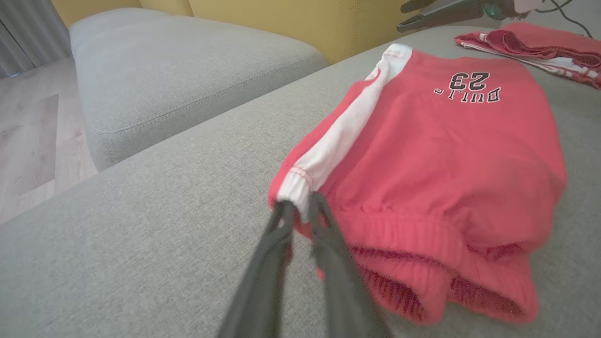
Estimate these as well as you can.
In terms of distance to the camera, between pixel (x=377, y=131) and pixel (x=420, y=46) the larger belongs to pixel (x=420, y=46).
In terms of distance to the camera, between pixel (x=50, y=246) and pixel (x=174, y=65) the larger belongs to pixel (x=174, y=65).
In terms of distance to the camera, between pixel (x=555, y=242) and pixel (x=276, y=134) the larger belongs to pixel (x=276, y=134).
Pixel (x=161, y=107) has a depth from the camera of 0.419 meters.
